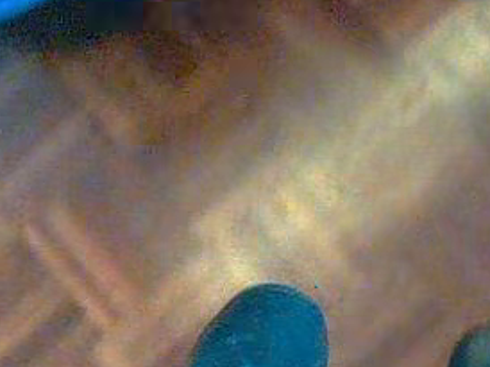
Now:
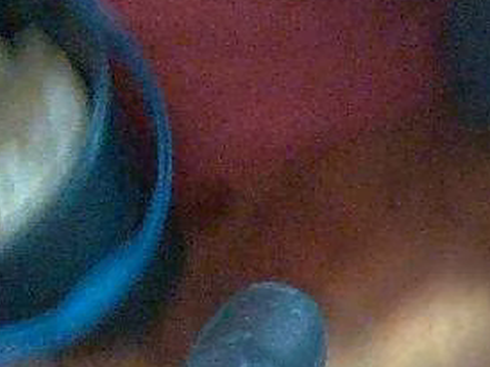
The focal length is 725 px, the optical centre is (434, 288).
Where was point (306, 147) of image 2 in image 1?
out of view
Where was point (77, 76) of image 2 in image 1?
out of view
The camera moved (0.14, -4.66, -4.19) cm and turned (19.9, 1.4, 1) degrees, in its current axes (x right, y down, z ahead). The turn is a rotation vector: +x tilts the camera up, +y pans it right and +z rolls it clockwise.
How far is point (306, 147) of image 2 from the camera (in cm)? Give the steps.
Same point in image 1: out of view, so can't triangulate
Estimated depth: about 81.4 cm
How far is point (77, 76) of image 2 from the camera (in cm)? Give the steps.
Same point in image 1: out of view, so can't triangulate
Estimated depth: about 61.3 cm
